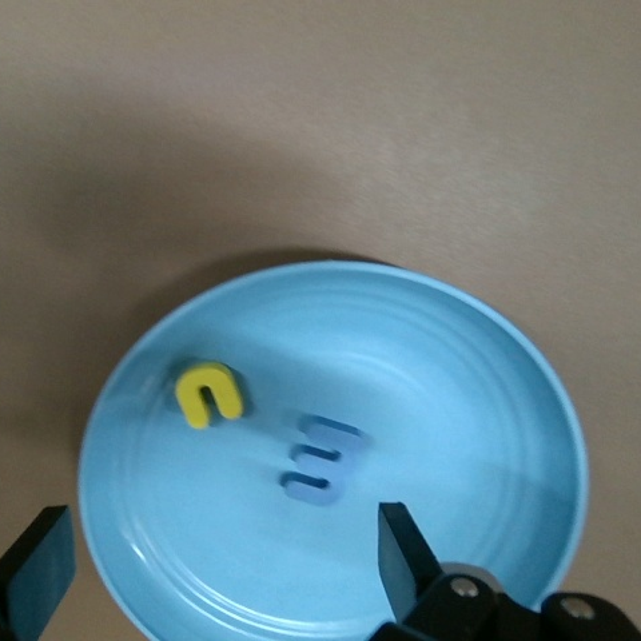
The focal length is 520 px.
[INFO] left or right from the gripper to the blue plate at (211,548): Left.
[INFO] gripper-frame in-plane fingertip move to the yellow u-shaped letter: 0.7 cm left; 3.3 cm up.
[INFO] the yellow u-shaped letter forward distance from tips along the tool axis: 4.4 cm.
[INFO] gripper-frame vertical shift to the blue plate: 4.8 cm down.
